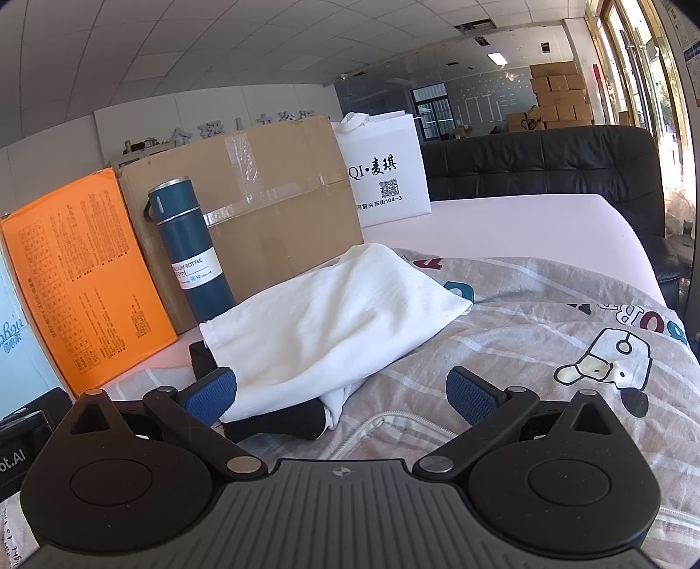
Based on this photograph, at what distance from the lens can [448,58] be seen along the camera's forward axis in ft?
15.205

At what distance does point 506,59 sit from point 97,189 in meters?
6.849

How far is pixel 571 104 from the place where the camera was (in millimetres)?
2471

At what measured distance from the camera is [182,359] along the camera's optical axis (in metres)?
0.407

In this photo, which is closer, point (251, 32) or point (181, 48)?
point (181, 48)

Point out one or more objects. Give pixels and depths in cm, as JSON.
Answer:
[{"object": "pale pink table", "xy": [503, 228], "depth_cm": 54.4}, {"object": "white garment", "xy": [324, 315], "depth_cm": 29.7}]

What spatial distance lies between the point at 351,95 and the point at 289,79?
1548mm

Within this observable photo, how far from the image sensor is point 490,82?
500.3 cm

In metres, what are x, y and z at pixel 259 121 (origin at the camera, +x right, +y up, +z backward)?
(-1.239, 2.658, -4.524)

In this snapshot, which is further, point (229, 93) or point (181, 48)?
point (229, 93)

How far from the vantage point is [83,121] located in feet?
8.657

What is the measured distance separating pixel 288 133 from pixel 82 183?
367 mm

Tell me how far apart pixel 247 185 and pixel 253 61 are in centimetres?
417.5

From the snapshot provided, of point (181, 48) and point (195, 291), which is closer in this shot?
point (195, 291)

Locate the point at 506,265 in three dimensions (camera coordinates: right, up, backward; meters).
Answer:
(0.174, 0.027, -0.308)

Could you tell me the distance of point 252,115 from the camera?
4.424m

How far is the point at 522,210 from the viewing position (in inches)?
24.42

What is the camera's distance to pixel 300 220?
0.586 meters
